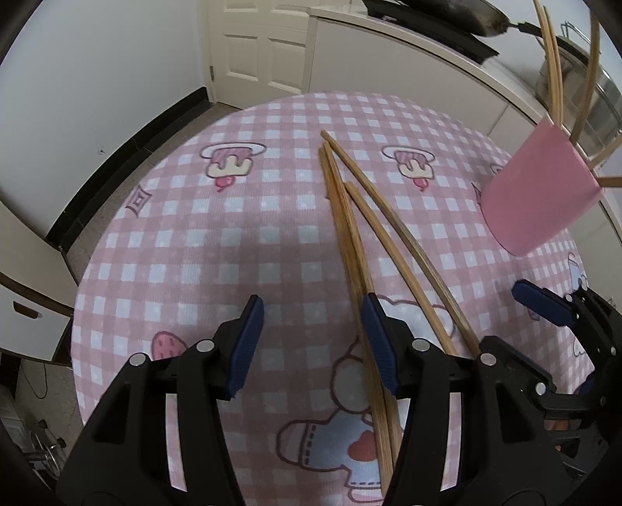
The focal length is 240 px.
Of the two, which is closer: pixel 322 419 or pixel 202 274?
pixel 322 419

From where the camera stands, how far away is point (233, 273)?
0.431ft

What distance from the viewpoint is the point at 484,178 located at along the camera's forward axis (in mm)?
197

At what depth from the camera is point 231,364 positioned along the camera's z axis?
69 mm

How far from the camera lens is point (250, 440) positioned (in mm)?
89

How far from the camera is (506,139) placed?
300mm

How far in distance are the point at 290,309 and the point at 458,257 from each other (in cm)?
12.2

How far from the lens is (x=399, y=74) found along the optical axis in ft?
1.095

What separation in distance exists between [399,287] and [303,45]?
3.569 feet

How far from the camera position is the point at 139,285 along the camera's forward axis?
0.119 meters

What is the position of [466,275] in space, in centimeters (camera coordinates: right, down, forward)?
(10.9, 2.5, 14.5)

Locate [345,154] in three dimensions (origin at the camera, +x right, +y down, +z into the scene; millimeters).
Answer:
(26, -67, 181)

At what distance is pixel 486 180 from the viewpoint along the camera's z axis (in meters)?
0.197

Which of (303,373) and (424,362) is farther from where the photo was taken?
(303,373)

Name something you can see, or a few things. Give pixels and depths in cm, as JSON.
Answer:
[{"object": "white counter", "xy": [408, 51], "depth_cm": 28.8}, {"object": "white panelled door", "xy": [264, 42], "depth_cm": 84.0}]

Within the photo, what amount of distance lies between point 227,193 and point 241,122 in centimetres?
8.2

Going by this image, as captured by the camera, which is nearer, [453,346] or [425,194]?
[453,346]

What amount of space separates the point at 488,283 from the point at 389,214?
0.096m
